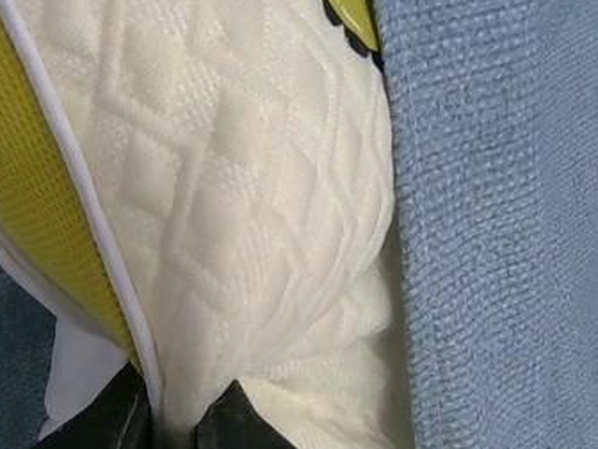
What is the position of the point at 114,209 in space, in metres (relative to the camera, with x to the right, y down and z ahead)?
(-0.029, -0.002, 0.108)

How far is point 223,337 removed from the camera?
0.115m

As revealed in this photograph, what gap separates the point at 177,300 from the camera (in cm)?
11.2

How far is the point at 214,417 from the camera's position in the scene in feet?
0.337

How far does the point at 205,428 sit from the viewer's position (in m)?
0.098

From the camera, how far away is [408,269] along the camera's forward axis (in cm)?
24.7

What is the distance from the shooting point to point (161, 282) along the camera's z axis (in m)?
0.112

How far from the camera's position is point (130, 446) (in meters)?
0.093

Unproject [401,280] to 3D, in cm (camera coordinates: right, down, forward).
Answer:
(3.5, 2.0, 24.6)

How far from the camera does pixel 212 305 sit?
0.114 m

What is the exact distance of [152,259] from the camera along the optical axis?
11.1 centimetres
